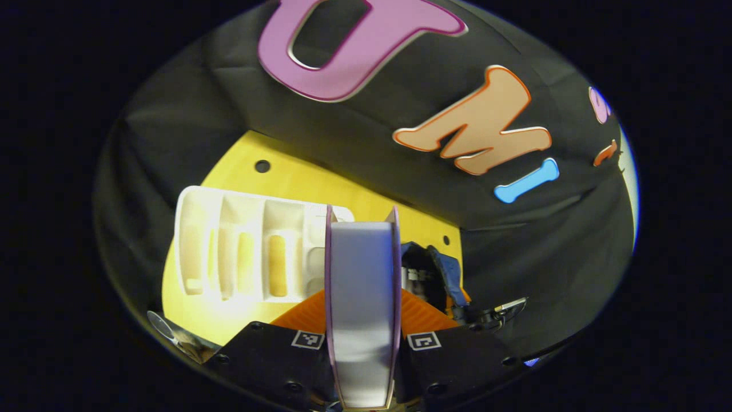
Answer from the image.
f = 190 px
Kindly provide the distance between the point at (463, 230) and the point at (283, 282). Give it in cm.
about 93.3cm
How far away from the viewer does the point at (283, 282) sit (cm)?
about 41.7cm
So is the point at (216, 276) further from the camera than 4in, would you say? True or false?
true
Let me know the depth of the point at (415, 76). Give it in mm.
about 199mm
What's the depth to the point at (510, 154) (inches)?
about 12.5in
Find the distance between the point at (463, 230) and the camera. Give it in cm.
about 93.2cm
